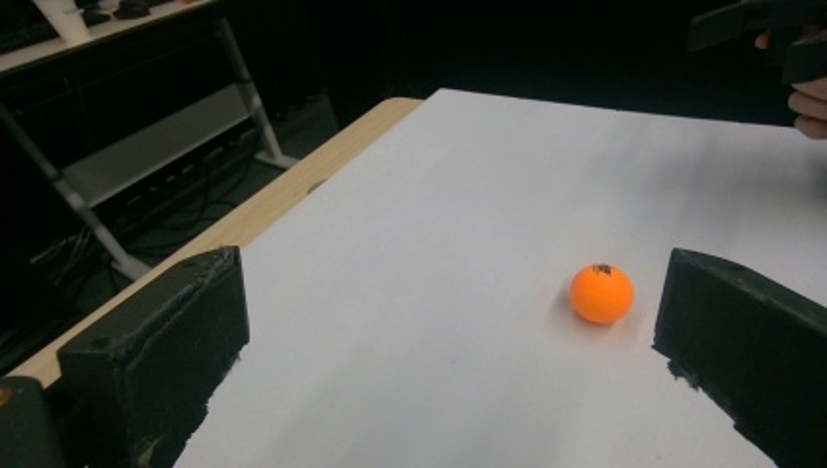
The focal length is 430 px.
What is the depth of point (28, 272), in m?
1.113
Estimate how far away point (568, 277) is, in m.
0.332
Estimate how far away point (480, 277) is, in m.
0.345
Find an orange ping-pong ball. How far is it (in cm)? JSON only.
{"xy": [601, 289], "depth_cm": 27.3}
